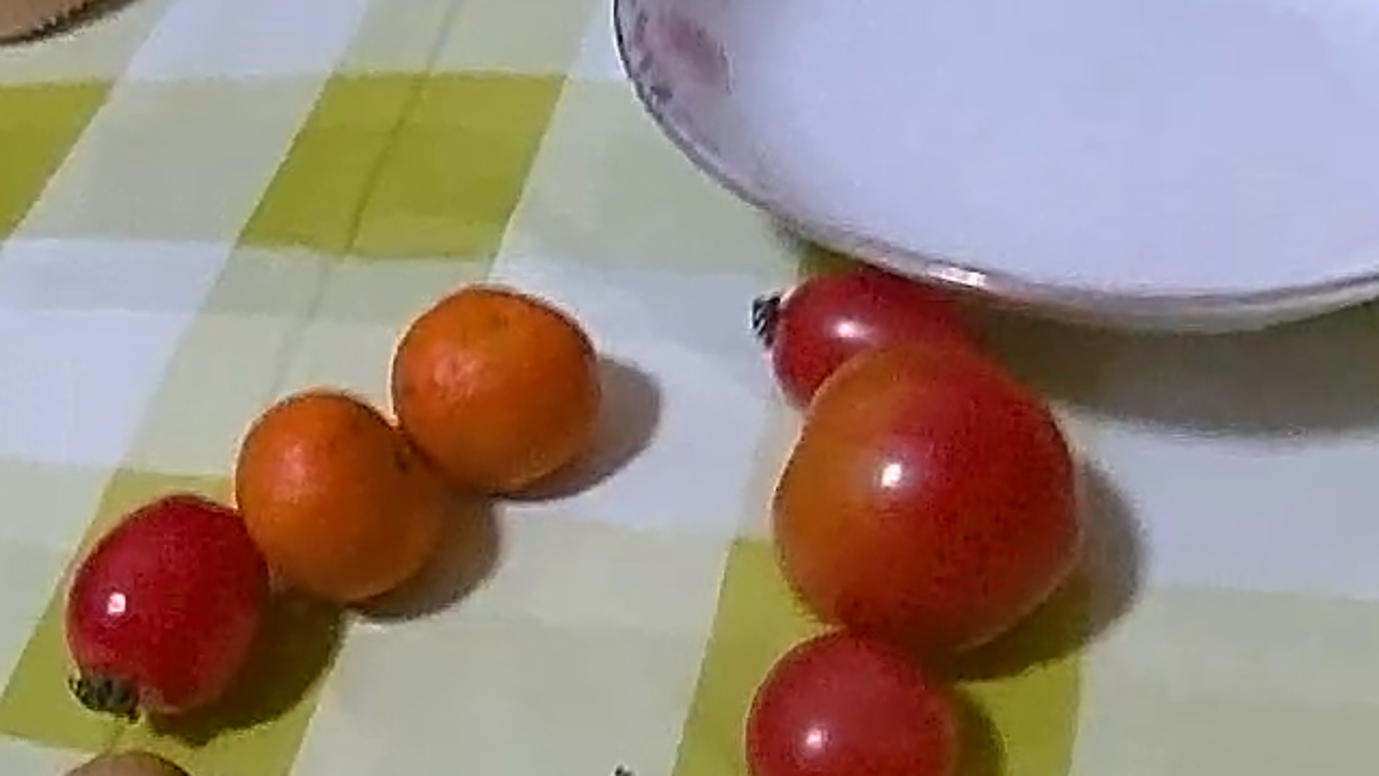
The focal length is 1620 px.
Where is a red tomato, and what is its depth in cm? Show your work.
Location: (167, 601)
Edge pixels: (124, 719), (205, 498)
Apparent span = √((205 − 124)² + (719 − 498)²) = 235 px
Actual span ≈ 3.6 cm
Depth = focal length × actual span / apparent span = 1620 × 3.6 / 235 = 24.8 cm
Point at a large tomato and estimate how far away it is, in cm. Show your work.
Location: (924, 500)
Edge pixels: (794, 445), (1077, 558)
Apparent span = √((1077 − 794)² + (558 − 445)²) = 305 px
Actual span ≈ 4.2 cm
Depth = focal length × actual span / apparent span = 1620 × 4.2 / 305 = 22.3 cm
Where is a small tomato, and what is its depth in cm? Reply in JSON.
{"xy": [854, 738], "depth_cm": 20.1}
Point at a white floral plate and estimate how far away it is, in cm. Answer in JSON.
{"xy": [1114, 68], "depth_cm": 28.0}
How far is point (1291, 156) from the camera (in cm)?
25.4
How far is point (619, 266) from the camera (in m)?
0.290
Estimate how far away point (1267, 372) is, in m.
0.240
